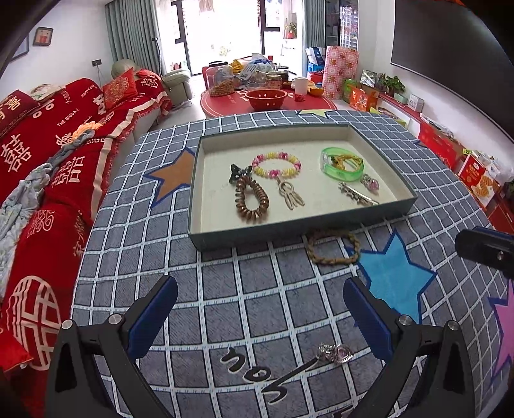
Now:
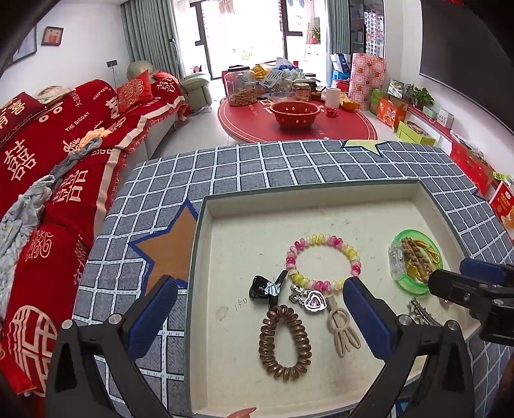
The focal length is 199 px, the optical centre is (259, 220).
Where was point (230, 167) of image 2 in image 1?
[215, 129]
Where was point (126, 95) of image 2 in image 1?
[112, 91]
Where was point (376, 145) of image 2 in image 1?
[326, 112]
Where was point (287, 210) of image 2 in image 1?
[253, 144]
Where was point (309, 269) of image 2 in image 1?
[266, 167]
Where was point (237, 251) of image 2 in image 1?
[221, 165]
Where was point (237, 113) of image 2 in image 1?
[218, 102]
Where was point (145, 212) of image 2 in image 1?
[154, 158]
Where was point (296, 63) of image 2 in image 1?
[270, 57]
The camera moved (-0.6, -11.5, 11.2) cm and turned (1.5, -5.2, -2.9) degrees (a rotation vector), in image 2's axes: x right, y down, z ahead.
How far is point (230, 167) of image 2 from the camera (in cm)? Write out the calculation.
Match in image 1: (215, 129)
Lens distortion: too large to triangulate
Depth by eye ≈ 31.0 cm
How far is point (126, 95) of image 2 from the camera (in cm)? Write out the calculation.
Match in image 1: (112, 91)
Lens distortion: too large to triangulate
Depth by eye ≈ 131.8 cm
